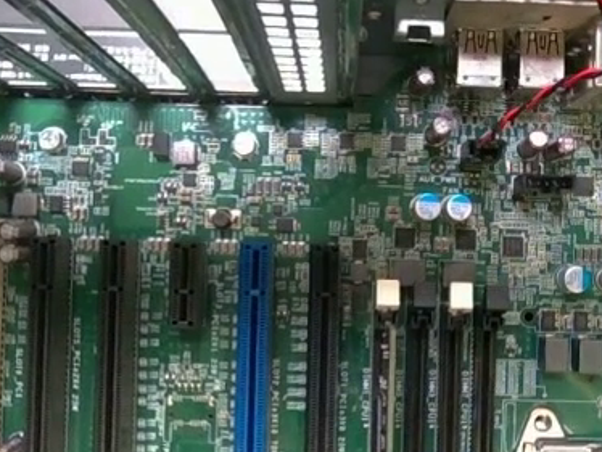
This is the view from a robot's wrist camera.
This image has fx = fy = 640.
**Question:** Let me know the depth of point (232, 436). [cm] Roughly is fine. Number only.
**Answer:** 19

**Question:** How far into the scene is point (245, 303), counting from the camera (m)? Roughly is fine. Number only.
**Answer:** 0.18

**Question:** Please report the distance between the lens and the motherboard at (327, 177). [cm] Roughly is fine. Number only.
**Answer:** 20

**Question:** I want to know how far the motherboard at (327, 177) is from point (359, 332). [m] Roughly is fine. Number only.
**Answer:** 0.05

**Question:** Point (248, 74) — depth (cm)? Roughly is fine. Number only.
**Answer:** 18

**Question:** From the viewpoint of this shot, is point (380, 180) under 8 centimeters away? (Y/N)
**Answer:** N.

